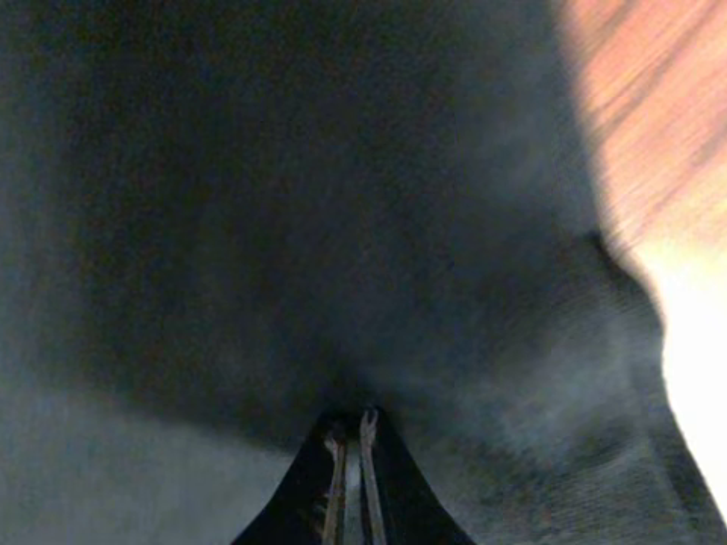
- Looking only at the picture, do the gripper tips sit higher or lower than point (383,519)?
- Higher
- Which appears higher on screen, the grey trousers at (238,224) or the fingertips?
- The grey trousers at (238,224)
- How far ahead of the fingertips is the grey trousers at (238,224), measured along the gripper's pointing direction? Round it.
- Approximately 1 cm
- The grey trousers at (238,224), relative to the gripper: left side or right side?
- Left
